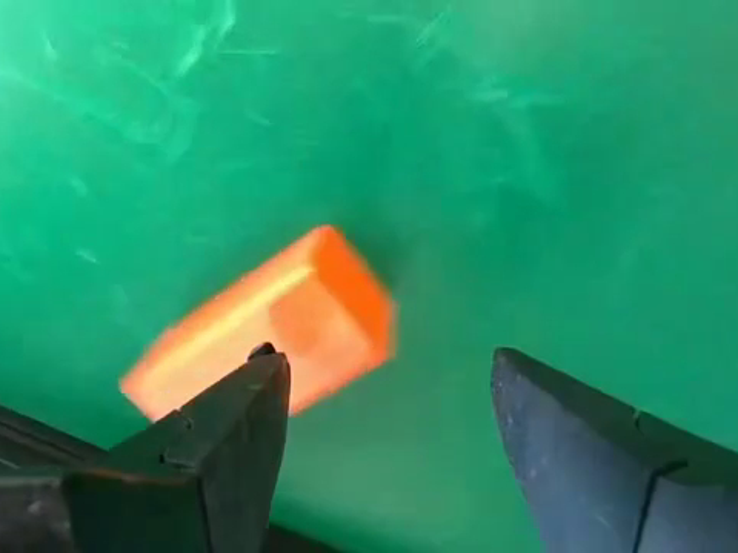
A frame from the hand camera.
**Question:** Euclidean distance, fingertips → the orange block @ column 265, row 332 in metres? Use a full sentence.
**Answer:** Distance from the claw tips to the orange block @ column 265, row 332 is estimated at 0.045 m.

